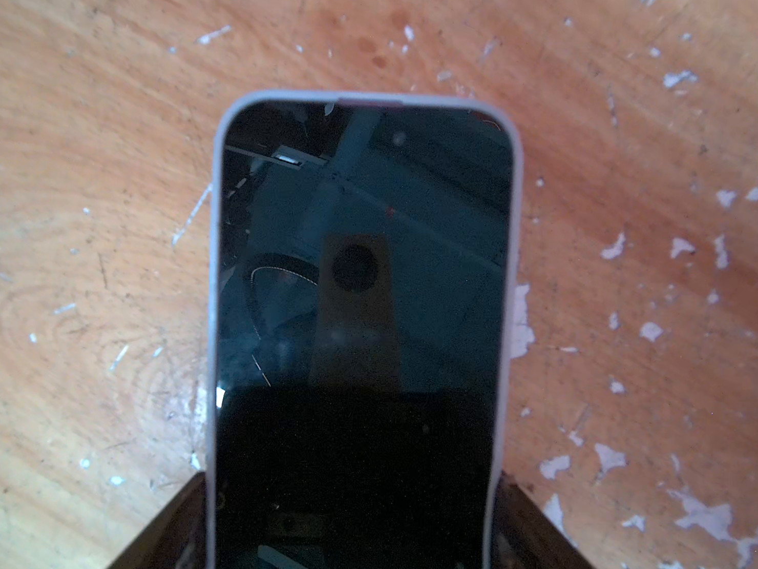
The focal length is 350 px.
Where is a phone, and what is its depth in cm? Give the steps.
Pixel: (369, 188)
Edge pixels: (209, 347), (508, 357)
Size in the image = sqrt((508 - 209)^2 + (357 - 347)^2) = 299 px
Physical size: about 8.0 cm
Distance from the camera = focal length * physical size / size in the image = 350 * 8.0 / 299 = 9.4 cm
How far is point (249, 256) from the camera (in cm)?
9.0
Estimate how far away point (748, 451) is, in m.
0.097
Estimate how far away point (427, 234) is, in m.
0.090
